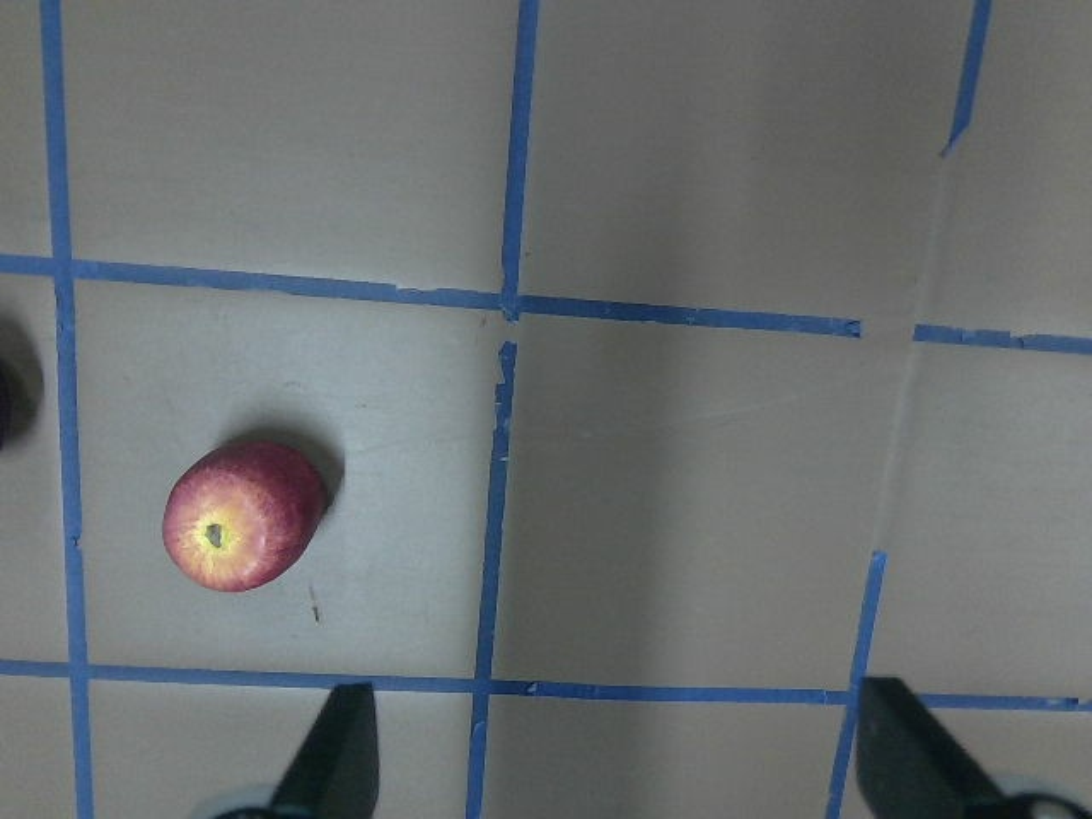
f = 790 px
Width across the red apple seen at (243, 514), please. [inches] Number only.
3.3
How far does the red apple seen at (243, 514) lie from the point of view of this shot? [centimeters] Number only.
39.4
